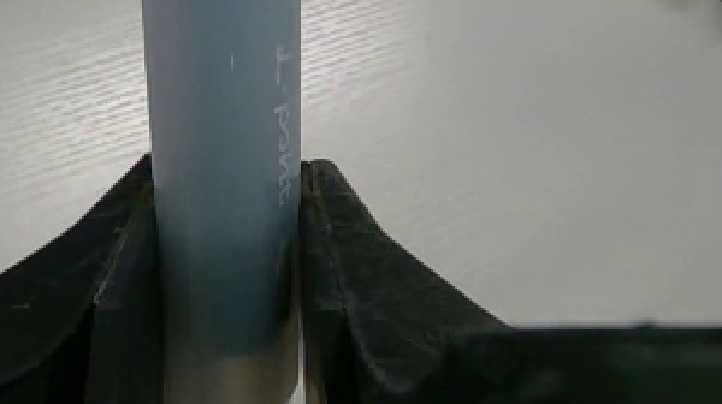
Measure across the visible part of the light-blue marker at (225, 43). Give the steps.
Real span ≈ 1.7 cm
Edge pixels: (145, 43), (299, 43)
Span in the image = 299 − 145 = 154 px
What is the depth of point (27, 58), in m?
0.375
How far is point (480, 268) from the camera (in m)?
0.391
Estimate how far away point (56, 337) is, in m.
0.077
